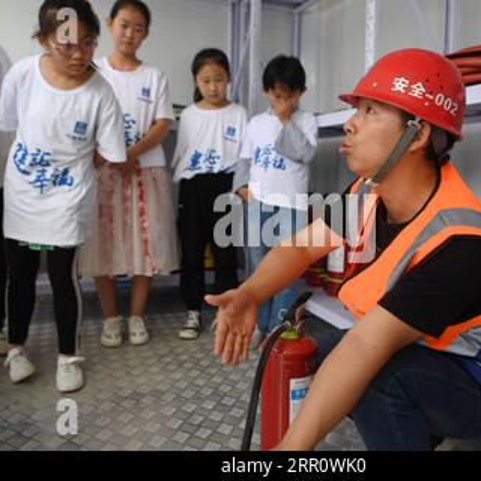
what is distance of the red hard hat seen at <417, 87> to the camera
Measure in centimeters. around 154.3 cm
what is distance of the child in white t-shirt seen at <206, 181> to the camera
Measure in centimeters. around 336.5 cm
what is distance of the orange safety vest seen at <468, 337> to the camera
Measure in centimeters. around 151.9 cm
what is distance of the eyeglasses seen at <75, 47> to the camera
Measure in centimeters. around 237.2 cm
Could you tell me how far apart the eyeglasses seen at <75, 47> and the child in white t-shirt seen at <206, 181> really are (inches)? around 44.0 in
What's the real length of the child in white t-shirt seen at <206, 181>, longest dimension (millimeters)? around 1468 mm
